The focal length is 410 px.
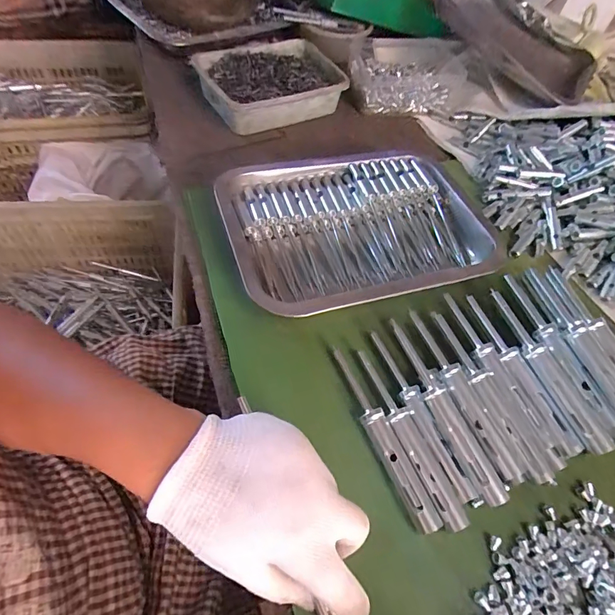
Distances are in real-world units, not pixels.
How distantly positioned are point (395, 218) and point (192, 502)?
0.35m

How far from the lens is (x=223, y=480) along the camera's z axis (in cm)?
21.6

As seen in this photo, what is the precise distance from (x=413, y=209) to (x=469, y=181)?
101 mm

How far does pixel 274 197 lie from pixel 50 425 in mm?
272

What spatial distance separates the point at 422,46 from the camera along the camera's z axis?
632mm

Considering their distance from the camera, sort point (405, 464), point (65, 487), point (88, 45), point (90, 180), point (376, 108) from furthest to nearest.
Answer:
point (88, 45)
point (90, 180)
point (376, 108)
point (65, 487)
point (405, 464)

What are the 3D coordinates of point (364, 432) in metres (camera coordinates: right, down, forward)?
(0.044, 0.096, 0.313)

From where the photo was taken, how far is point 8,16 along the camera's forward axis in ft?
3.20

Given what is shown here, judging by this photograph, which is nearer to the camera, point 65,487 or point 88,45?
point 65,487

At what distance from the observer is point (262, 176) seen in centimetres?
42.8

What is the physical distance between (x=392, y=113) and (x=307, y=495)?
52.6cm

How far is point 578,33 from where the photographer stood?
0.64 meters

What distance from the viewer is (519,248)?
43.8 centimetres

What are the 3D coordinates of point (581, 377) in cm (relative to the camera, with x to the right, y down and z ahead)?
(21.7, 5.5, 32.1)

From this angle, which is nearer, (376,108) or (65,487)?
(65,487)

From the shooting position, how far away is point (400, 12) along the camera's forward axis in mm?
635

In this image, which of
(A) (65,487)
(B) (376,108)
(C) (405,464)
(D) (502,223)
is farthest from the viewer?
(B) (376,108)

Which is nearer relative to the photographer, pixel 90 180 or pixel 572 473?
pixel 572 473

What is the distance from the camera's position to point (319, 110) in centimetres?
53.8

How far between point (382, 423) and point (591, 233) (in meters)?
0.33

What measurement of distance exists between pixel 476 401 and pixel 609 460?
0.412ft

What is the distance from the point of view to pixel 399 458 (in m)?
0.29

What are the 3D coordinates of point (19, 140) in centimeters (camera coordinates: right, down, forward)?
(-64.6, -37.5, 91.3)
